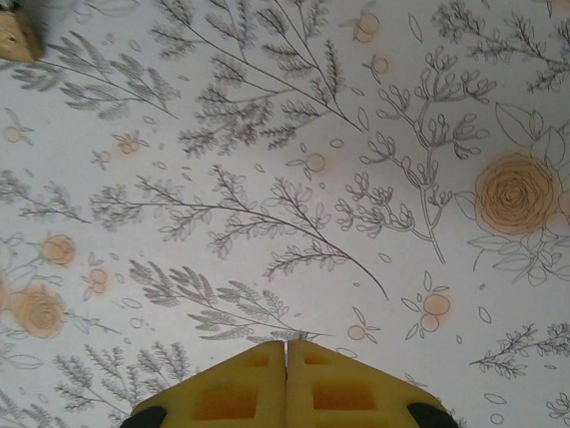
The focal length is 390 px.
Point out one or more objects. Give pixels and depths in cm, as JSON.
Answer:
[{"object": "padlock", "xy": [1, 32], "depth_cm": 17.6}]

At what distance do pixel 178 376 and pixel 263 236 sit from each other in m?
0.092

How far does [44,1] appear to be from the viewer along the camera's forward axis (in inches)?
7.57

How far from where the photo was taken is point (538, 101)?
181mm

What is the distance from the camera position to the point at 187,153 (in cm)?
19.7

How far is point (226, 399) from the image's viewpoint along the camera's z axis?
73mm

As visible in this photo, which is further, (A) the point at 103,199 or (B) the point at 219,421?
(A) the point at 103,199

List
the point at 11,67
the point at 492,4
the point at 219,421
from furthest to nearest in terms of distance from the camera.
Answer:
the point at 11,67 → the point at 492,4 → the point at 219,421

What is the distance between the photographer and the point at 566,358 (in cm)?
19.5

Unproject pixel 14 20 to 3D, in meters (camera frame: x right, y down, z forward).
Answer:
(-0.122, -0.087, 0.172)

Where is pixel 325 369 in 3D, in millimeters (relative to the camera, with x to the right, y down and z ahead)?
(8, 30, 75)

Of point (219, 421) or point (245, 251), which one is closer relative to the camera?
point (219, 421)

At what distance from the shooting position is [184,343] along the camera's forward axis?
0.209 metres

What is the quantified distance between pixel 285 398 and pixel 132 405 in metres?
0.189

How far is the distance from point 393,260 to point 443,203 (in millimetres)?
37

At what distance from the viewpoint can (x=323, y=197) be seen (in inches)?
7.65

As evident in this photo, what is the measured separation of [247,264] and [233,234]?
17 mm

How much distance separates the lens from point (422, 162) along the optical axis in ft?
0.619
